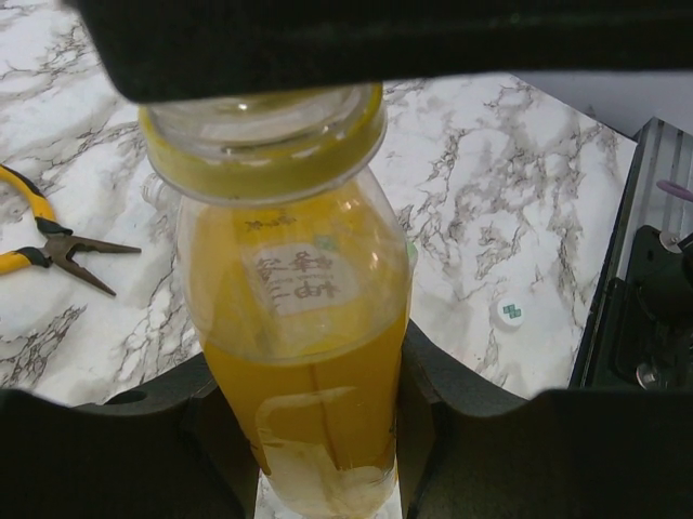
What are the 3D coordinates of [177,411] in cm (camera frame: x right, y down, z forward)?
(-2.7, 2.3, 6.6)

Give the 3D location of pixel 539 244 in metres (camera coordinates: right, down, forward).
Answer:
(0.202, -0.021, 0.451)

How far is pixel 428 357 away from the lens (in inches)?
3.85

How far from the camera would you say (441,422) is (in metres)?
0.07

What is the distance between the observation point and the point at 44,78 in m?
0.42

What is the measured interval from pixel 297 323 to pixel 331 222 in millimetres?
20

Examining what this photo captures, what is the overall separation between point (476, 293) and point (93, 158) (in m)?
0.38

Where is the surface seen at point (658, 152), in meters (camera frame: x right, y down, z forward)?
(0.417, -0.151, 0.567)

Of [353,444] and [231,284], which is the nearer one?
[231,284]

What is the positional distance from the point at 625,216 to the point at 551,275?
0.490 ft

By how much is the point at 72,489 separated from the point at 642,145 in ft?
2.31

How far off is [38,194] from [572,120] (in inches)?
24.23

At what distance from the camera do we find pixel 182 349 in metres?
0.33

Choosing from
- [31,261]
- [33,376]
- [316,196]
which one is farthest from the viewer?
[31,261]

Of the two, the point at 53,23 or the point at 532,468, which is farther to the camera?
the point at 53,23

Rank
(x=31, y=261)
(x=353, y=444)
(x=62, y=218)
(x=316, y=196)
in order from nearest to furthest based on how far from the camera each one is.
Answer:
(x=316, y=196) < (x=353, y=444) < (x=31, y=261) < (x=62, y=218)

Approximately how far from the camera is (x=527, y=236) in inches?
17.86

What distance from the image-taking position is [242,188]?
6.0 centimetres

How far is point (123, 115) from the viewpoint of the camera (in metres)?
0.42

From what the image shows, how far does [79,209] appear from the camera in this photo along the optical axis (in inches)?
14.40

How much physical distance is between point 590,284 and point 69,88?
0.57 m

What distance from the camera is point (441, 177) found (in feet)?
1.54

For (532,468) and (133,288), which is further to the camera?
(133,288)
